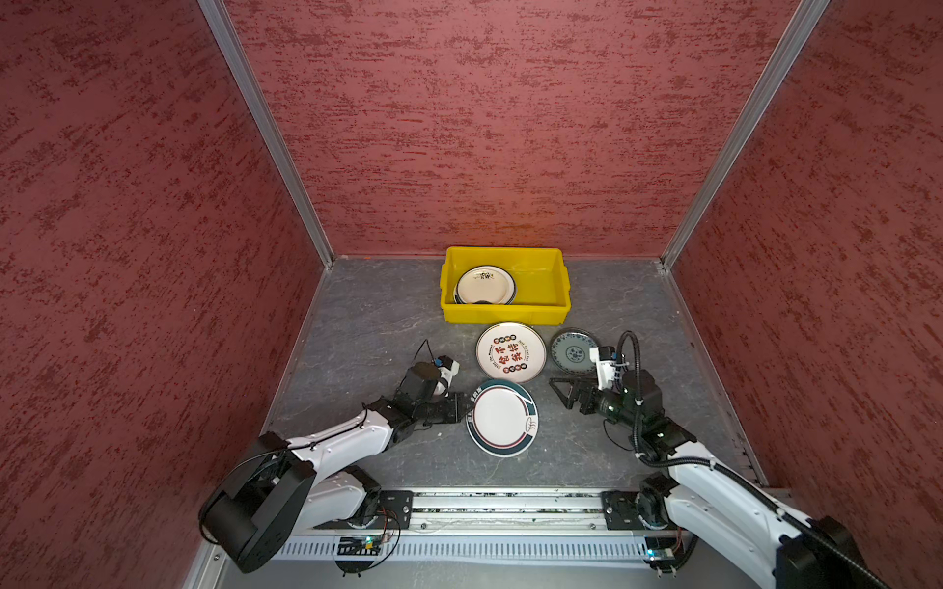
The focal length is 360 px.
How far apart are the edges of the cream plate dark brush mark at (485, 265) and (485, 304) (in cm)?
13.5
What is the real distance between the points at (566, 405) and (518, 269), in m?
0.56
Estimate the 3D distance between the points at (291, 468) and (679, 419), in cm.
86.5
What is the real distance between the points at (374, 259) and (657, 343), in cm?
95.3
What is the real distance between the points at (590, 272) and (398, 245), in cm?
67.5
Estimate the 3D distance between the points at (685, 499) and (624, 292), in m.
0.66
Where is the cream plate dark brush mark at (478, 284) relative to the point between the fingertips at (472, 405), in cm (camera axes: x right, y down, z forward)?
0.9, -29.8, 25.5
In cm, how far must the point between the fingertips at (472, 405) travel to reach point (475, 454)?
10.9
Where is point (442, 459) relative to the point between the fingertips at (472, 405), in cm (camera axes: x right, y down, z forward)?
-6.9, 11.4, -3.1
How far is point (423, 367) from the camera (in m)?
0.71
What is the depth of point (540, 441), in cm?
85.1
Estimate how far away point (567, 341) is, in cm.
103.4
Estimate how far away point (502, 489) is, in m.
0.79
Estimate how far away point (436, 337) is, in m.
1.04
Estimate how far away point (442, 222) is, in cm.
116.8
